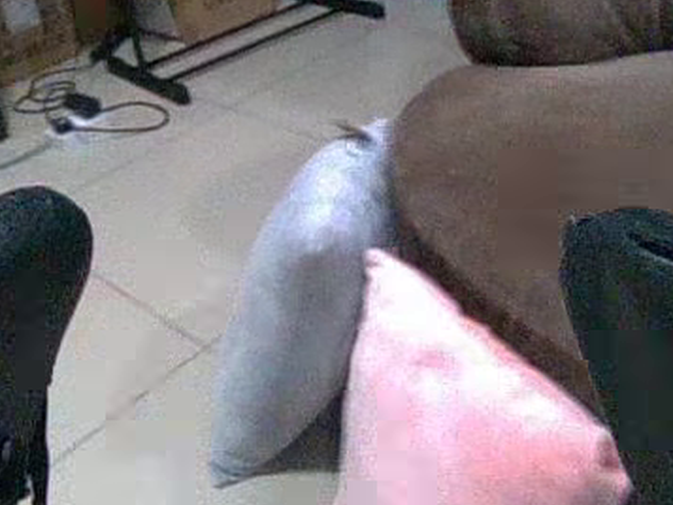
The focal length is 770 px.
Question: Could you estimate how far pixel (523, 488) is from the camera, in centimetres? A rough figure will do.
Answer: 51 cm.

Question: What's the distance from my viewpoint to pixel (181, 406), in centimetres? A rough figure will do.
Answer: 97 cm.

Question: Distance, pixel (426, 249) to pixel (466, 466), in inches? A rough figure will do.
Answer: 8 in.

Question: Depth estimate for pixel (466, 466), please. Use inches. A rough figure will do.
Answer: 21 in.

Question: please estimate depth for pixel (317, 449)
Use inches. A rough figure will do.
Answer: 36 in.

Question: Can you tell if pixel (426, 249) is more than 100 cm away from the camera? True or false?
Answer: False.

